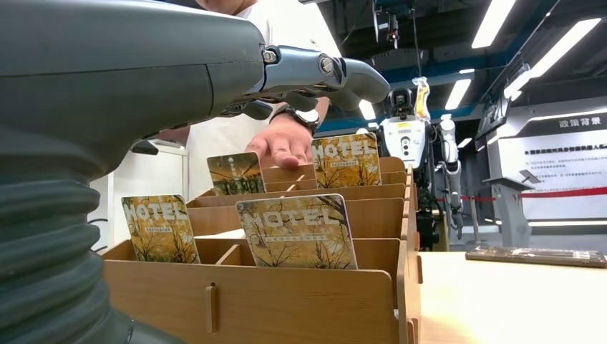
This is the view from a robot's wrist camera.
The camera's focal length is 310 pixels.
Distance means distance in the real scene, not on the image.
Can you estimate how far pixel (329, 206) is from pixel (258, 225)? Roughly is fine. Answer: 0.03 m.
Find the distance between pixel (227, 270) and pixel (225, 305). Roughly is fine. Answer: 0.02 m.
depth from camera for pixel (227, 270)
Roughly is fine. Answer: 0.15 m.
